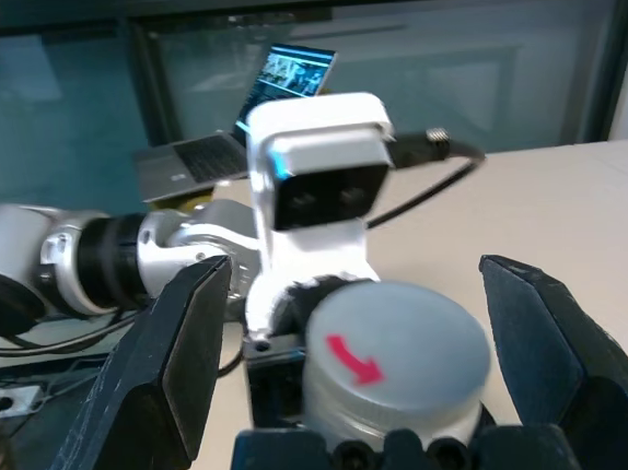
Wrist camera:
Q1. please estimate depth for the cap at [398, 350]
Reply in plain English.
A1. The cap at [398, 350] lies at roughly 11.5cm from the camera.

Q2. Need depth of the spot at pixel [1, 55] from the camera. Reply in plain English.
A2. The range from the camera to the spot at pixel [1, 55] is 104.8cm.

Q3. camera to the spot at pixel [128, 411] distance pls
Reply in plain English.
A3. Seen from the camera, the spot at pixel [128, 411] lies at a depth of 7.2cm.

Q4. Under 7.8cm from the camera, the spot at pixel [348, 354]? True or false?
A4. False

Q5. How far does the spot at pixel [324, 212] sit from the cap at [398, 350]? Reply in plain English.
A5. The distance from the cap at [398, 350] to the spot at pixel [324, 212] is 6.9cm.

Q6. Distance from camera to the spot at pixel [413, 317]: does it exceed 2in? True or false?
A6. True

